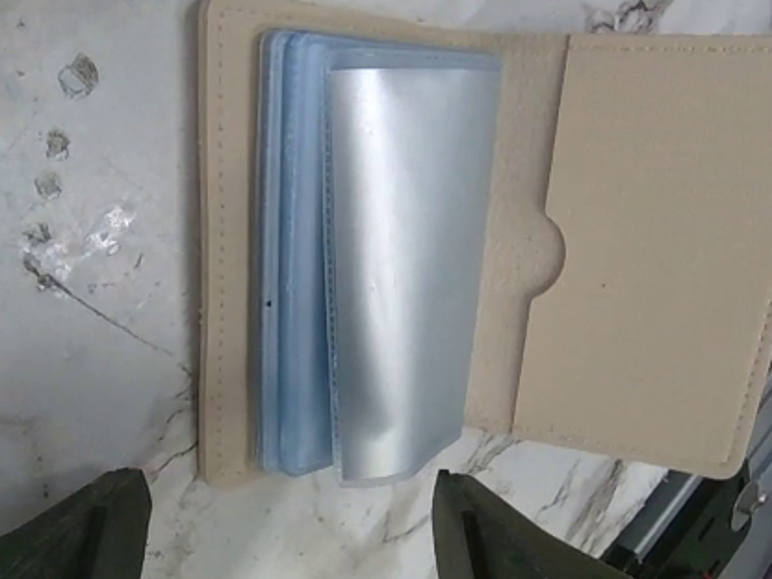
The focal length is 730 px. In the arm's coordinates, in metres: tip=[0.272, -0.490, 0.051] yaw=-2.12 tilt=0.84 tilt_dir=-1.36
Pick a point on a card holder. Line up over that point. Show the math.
Card holder: pixel (669, 258)
Where the gripper would land: (217, 447)
Gap right in the picture ≈ 0.097 m
Gap up in the picture ≈ 0.041 m
Picture right, in the arm's axes = (cos(yaw), sin(yaw)) = (cos(-2.12), sin(-2.12)) = (-0.522, -0.853)
Picture up, in the arm's axes = (-sin(yaw), cos(yaw)) = (0.853, -0.522)
Move = gap right × picture right + gap up × picture up = 0.097 × (-0.522, -0.853) + 0.041 × (0.853, -0.522) = (-0.016, -0.104) m
New position = tip + move = (0.272, -0.490) + (-0.016, -0.104) = (0.256, -0.594) m
Distance to move = √((-0.016)² + (-0.104)²) = 0.105 m
Already lined up (within 0.02 m)? 0.105 ≥ 0.02, so no
